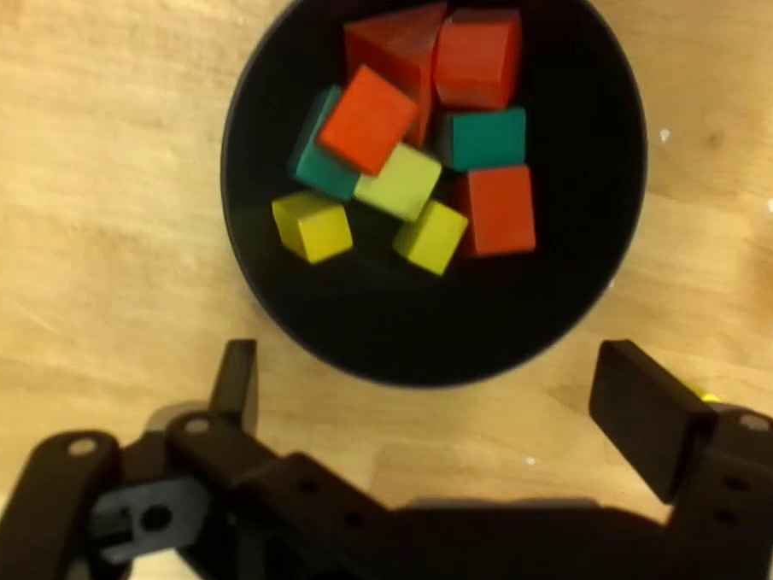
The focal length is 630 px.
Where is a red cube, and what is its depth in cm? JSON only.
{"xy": [368, 120], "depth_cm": 24.9}
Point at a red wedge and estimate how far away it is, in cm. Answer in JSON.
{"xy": [397, 47], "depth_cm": 25.3}
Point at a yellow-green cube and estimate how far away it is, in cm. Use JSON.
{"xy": [400, 182], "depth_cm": 27.4}
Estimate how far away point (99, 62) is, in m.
0.289
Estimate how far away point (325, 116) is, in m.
0.258
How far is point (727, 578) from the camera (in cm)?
7.3
